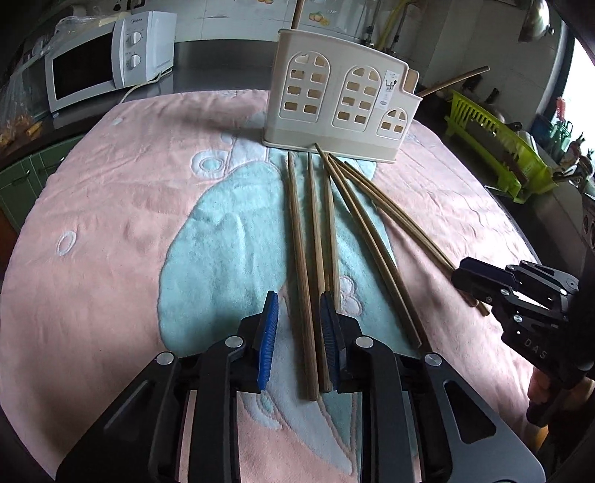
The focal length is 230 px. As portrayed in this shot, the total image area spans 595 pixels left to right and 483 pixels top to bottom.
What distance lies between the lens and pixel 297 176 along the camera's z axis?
0.754 ft

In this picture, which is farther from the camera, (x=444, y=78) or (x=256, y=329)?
(x=444, y=78)

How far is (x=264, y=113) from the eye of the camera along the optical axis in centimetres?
32.8

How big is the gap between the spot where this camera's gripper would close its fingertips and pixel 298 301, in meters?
0.02

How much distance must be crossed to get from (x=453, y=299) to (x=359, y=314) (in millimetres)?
103

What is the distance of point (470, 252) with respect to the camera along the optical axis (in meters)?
0.22

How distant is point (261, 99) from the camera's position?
37.9 centimetres

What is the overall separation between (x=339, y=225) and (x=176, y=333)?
152 mm

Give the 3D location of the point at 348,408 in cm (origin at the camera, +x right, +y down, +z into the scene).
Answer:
(2.9, 10.0, 10.8)

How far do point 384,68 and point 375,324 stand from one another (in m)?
0.25

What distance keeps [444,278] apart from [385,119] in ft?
0.65

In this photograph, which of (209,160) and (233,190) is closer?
(233,190)

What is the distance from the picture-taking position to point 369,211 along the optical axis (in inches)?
8.66

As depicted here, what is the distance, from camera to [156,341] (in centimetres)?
10.7

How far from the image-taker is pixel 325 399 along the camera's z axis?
11.0 cm

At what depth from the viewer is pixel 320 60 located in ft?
0.59

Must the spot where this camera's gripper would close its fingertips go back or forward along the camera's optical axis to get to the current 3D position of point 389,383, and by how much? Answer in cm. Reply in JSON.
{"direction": "back", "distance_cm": 7.5}

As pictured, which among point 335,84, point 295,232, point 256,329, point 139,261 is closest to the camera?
point 256,329

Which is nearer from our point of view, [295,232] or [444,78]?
[295,232]

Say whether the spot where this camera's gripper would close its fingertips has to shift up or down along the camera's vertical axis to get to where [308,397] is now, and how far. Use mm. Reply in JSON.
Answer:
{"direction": "down", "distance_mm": 55}

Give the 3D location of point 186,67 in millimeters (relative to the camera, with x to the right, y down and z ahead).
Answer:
(-459, -698, 642)

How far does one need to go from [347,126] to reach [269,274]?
19.8 cm

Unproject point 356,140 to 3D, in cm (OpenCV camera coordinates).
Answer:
(7.0, -12.4, 26.2)

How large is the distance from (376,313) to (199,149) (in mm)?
243

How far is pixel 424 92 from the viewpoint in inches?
8.54

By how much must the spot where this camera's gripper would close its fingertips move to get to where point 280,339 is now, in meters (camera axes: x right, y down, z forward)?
(-0.012, 0.025, -0.001)

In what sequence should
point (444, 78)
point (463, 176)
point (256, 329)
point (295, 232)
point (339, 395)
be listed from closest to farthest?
point (256, 329) → point (339, 395) → point (295, 232) → point (463, 176) → point (444, 78)
